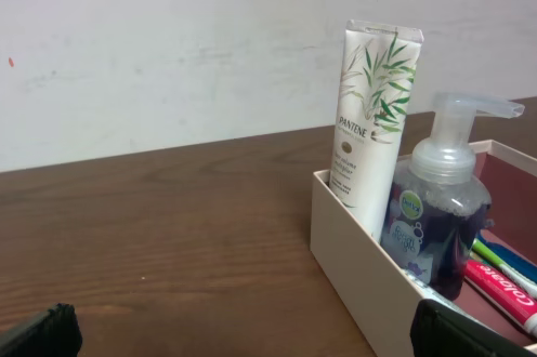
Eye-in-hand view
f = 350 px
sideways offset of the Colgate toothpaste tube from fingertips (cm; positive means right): 21.0
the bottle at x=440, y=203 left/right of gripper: right
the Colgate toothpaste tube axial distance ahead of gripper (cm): 14.3
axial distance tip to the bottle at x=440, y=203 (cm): 15.5
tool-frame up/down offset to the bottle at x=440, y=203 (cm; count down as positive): 4.5
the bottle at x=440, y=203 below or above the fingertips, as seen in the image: above
